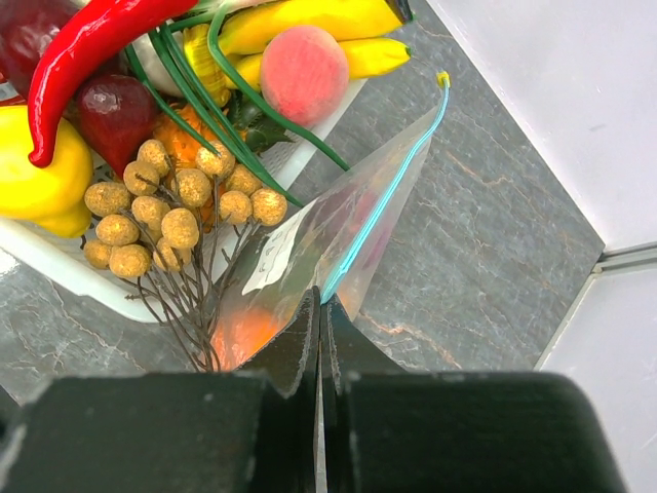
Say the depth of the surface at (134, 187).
0.251 m.

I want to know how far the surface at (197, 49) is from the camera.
0.282 m.

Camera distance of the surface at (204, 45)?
0.285 m.

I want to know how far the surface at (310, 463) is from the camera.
0.068 m.

